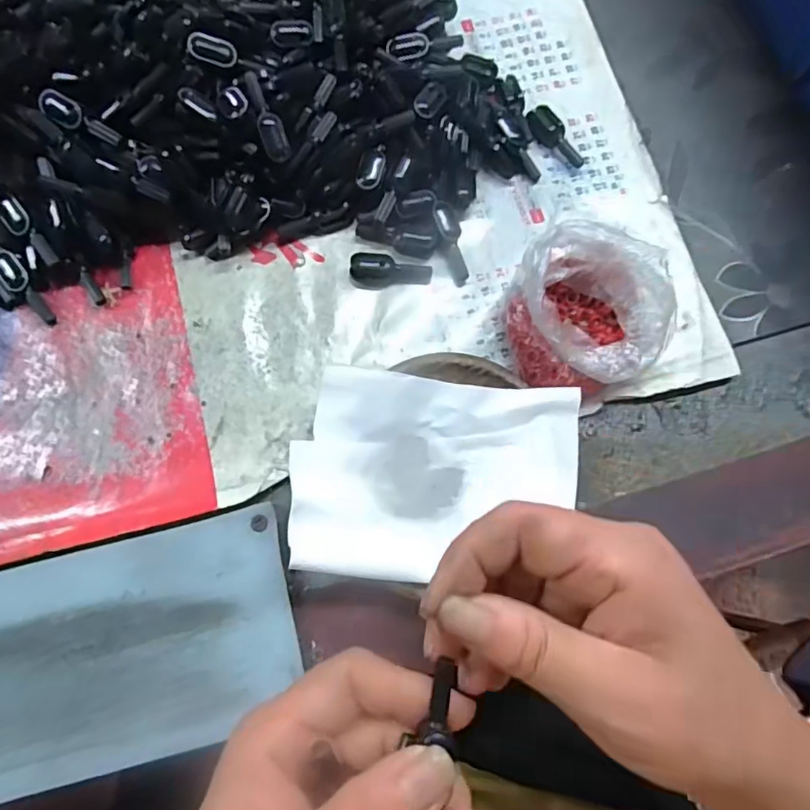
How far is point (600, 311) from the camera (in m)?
0.265
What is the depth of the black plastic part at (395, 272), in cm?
30.4
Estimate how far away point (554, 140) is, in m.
0.324
